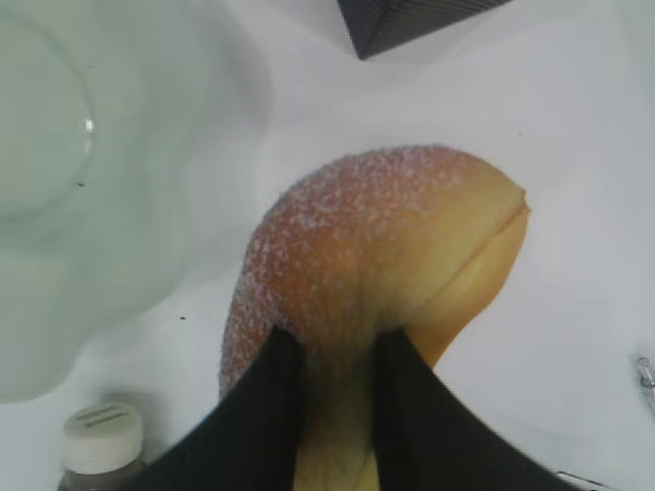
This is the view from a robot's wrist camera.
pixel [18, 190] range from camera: 8.9 in
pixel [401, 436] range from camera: 3.1 in
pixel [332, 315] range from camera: 4.1 in
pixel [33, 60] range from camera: 8.6 in
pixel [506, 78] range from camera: 9.0 in
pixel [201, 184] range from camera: 9.2 in
